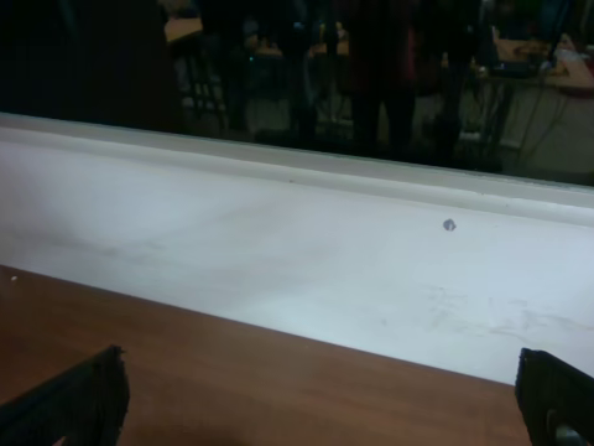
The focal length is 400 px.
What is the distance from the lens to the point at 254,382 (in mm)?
742

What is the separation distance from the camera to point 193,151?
2.135 ft

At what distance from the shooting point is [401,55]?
52.1cm

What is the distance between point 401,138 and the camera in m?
0.59

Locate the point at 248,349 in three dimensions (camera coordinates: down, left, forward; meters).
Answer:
(0.250, 0.095, 0.800)

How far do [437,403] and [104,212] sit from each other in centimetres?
70.6

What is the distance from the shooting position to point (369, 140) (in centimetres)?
60.6

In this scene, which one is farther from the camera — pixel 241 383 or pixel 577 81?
pixel 241 383

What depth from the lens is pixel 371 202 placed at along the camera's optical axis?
0.58 m

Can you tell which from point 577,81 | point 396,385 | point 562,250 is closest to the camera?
point 577,81

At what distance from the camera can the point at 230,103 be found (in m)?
0.65

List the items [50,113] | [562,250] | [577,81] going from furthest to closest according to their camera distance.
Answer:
[50,113] → [562,250] → [577,81]

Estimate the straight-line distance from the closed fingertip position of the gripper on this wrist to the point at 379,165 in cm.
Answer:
52.5

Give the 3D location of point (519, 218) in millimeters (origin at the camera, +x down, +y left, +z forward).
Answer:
(-6, -296, 514)

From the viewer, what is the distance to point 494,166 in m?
0.56

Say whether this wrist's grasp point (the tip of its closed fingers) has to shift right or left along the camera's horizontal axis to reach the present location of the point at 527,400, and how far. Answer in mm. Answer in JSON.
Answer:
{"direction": "right", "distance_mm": 46}

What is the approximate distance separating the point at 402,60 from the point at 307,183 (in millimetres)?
216

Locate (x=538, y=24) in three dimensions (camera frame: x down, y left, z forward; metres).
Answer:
(-0.235, -0.286, 0.451)

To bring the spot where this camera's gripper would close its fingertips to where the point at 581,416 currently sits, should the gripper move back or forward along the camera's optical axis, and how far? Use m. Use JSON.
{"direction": "back", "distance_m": 0.026}

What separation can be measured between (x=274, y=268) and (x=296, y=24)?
39.8 cm

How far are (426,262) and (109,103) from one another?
0.60 metres

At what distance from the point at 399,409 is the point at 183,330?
1.488 ft

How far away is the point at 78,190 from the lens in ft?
2.54

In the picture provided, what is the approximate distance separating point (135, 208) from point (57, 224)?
0.23 meters

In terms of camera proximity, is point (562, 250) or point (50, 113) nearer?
point (562, 250)

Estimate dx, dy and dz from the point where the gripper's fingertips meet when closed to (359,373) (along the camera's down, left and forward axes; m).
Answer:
(0.247, -0.111, 0.651)

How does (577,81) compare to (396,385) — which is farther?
(396,385)
